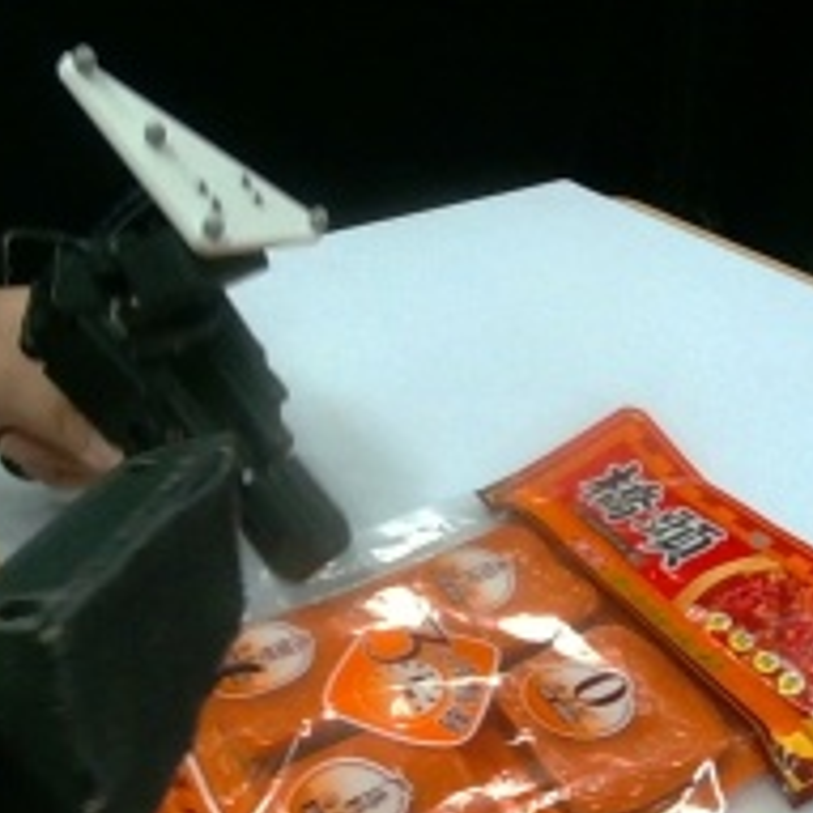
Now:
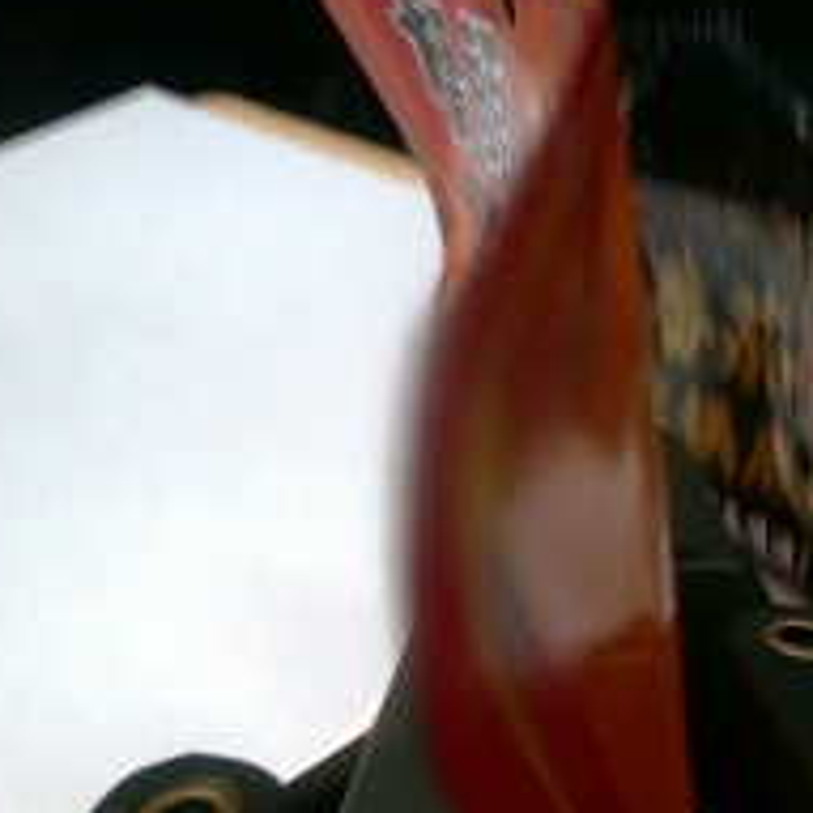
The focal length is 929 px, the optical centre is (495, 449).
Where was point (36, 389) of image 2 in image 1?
[496, 432]
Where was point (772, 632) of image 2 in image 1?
on the gripper
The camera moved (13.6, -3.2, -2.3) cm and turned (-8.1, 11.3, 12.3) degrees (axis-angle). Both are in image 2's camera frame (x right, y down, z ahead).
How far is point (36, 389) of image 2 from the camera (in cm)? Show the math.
Same point in image 1: (496, 432)
Lens distortion: small
With the camera's turn undone = (496, 432) rotated by (8.1, -11.3, -12.3) degrees = (292, 319)
Parallax in x = 292 − 36 = 256 px
Pixels from centre = 292 − 495 = -203 px
Depth = (focal length × move right − pixels from centre × move ahead) ÷ parallax = (929 × 13.6 − (-203) × (-2.3)) ÷ 256 = (12634.4 − 466.9) ÷ 256 = 12167.5 ÷ 256 = 47.5 cm
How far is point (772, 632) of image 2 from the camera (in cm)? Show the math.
Same point in image 1: it moves with the camera, so can't triangulate
Depth ≈ 7.5 cm
